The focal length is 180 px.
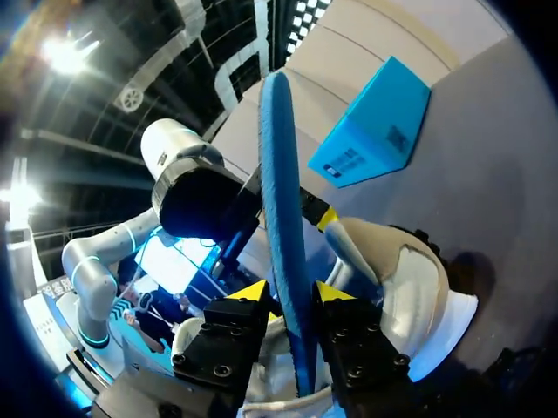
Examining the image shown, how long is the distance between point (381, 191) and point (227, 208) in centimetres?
28.7

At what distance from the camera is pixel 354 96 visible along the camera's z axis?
1788mm

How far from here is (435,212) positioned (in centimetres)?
16.5

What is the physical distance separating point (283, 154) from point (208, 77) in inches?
219.37

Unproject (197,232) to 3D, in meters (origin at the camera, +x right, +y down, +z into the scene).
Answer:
(-0.087, 0.016, 0.153)

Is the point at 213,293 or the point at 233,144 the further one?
the point at 233,144

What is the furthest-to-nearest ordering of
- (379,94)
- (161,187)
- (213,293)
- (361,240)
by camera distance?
1. (213,293)
2. (379,94)
3. (161,187)
4. (361,240)

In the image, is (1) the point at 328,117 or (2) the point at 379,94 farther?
(1) the point at 328,117

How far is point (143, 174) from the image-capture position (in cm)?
389.9

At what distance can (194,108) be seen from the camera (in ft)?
13.47

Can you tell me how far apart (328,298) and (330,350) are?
0.03 meters

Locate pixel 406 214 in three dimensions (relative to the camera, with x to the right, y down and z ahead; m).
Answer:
(0.158, 0.001, 0.217)

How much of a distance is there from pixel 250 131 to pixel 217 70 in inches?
155.62

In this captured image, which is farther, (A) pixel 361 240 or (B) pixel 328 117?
(B) pixel 328 117

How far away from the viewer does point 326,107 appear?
179.6 cm

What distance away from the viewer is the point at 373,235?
0.293 feet

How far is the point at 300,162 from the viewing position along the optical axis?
176.1 centimetres

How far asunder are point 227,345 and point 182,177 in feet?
0.37

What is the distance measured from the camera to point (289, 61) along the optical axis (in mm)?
1714

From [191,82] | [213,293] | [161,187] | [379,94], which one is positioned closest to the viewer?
[161,187]

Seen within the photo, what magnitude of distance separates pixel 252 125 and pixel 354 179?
157.6 centimetres

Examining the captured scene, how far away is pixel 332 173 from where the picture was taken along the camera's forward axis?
1.781ft

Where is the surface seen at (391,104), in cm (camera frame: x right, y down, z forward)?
(19.9, -21.7, 27.6)
